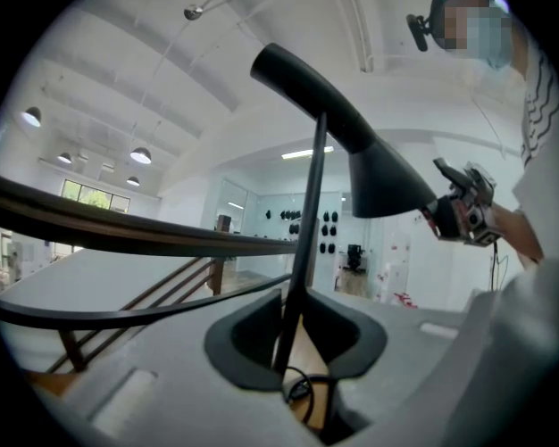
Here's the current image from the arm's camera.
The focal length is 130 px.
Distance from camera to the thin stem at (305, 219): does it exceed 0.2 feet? yes
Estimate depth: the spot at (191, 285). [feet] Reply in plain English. Around 5.1 feet.
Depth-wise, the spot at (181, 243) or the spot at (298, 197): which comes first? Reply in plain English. The spot at (181, 243) is the nearer one.
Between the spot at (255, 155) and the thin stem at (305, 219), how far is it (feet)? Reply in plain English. Around 6.8 feet, point to point.
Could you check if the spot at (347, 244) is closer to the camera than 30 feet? yes
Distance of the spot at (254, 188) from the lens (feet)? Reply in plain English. Estimated at 12.6 feet.
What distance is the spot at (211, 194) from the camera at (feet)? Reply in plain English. 9.3 feet or so.
